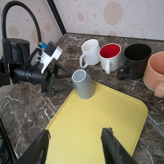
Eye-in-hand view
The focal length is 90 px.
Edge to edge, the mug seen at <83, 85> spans 71 mm.
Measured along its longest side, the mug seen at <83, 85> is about 118 mm.
